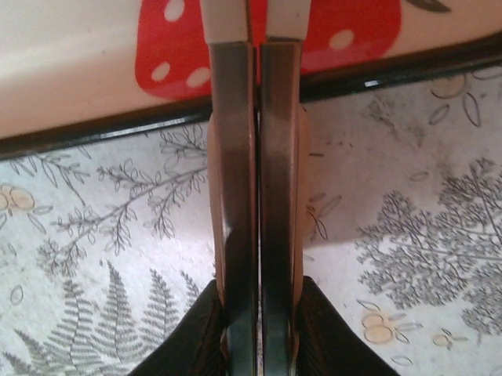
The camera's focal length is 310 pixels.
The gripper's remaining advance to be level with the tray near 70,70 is 3 cm.
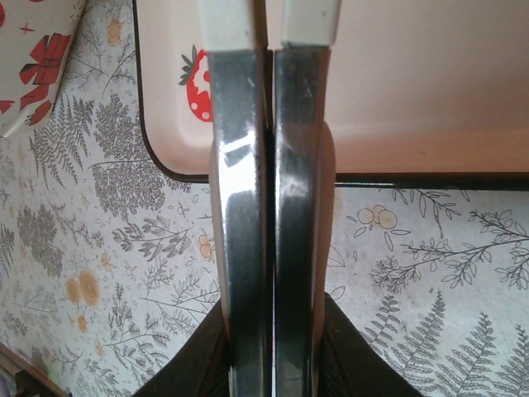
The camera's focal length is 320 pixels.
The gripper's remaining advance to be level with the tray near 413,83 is 8 cm.
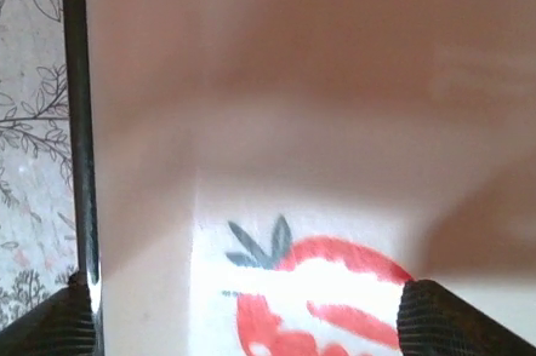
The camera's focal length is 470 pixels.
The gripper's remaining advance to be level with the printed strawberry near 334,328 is 1 cm.
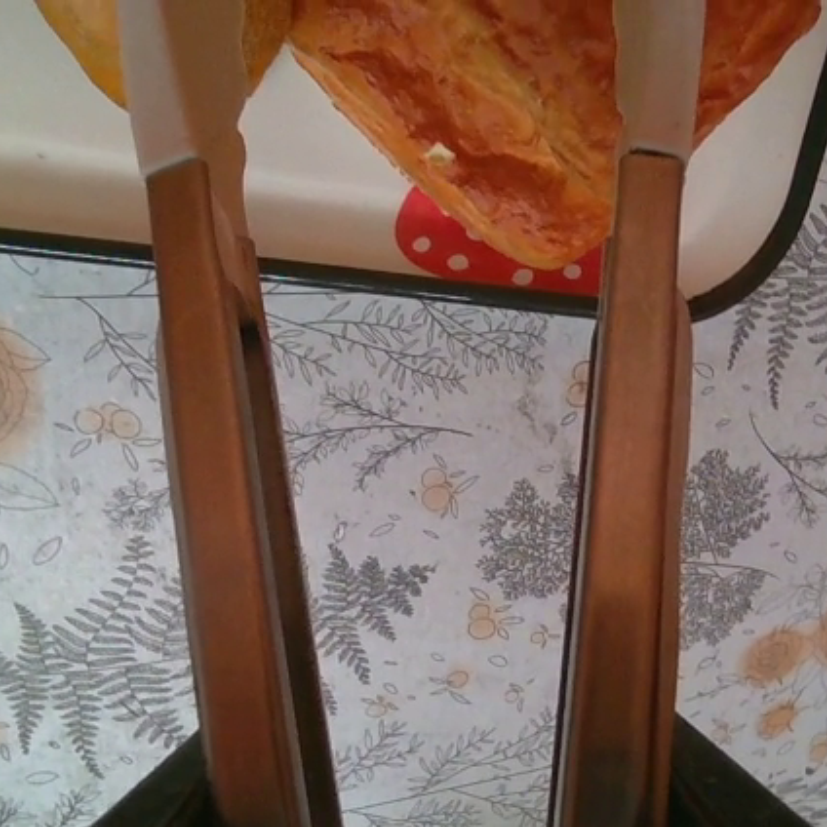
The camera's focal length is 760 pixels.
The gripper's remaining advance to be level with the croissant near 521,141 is 15 cm.
